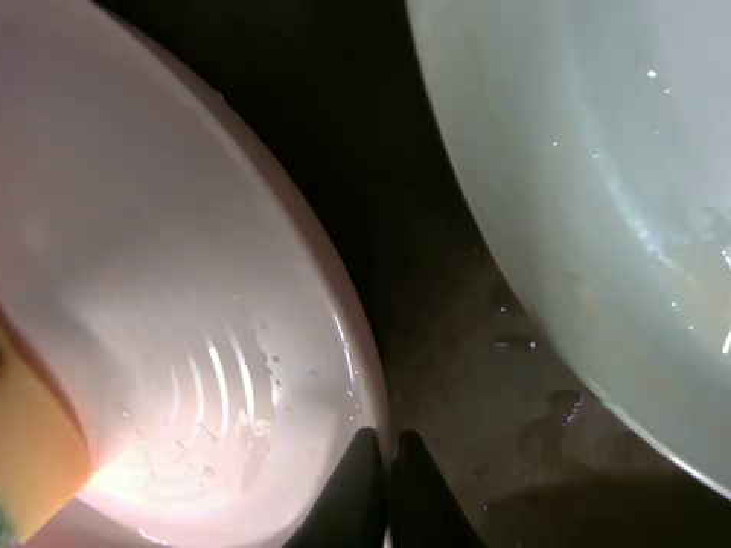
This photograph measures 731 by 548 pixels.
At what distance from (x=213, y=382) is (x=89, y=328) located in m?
0.037

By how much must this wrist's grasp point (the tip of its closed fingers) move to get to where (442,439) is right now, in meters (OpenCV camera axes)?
(0.014, 0.003, 0.017)

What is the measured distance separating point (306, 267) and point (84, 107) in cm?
5.5

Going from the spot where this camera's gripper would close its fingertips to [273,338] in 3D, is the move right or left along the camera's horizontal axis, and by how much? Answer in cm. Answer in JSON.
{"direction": "left", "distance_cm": 2.4}

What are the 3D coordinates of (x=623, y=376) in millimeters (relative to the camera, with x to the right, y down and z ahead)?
(42, 17, 77)

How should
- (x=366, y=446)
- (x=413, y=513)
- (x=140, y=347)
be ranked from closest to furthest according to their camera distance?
(x=413, y=513) → (x=366, y=446) → (x=140, y=347)

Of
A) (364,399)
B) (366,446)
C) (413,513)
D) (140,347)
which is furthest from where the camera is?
(140,347)

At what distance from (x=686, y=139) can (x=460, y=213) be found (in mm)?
36

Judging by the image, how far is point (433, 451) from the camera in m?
0.114

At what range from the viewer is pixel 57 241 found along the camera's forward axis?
119 mm

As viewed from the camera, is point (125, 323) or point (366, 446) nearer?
point (366, 446)

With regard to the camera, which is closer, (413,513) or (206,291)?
(413,513)

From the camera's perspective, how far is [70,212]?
0.114 meters

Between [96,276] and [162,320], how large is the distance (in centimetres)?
1.9

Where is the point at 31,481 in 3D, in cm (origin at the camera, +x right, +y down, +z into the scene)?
(-9.5, 5.9, 14.4)

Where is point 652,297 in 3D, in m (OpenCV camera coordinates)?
(0.045, 0.004, 0.075)

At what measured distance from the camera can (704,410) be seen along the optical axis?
0.257 ft

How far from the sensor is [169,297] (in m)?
0.114

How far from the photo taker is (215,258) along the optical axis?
0.105 metres

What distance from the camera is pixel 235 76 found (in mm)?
92

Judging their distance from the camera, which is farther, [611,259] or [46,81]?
[46,81]

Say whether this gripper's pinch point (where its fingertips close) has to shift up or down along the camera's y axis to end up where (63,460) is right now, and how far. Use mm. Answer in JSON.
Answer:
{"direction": "down", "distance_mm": 20}

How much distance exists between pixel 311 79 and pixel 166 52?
2.9cm

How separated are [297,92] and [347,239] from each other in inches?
1.14

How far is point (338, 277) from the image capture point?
9.8 centimetres

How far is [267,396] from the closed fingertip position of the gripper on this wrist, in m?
0.034

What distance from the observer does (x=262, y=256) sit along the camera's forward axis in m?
0.100
